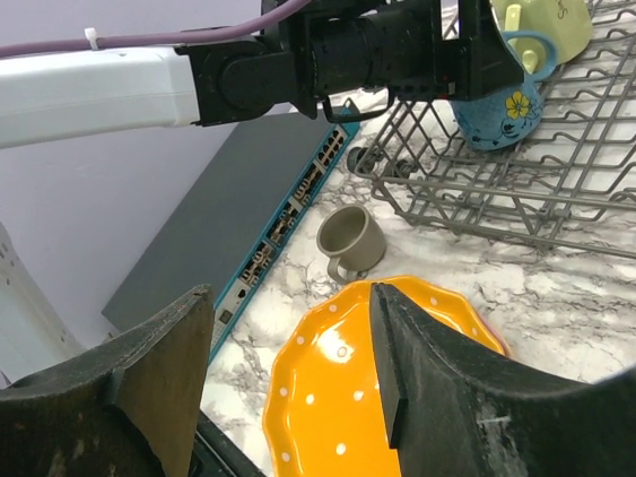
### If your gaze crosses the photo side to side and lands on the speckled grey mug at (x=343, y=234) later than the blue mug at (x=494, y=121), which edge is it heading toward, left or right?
left

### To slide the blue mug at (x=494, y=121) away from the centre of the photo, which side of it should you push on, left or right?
left

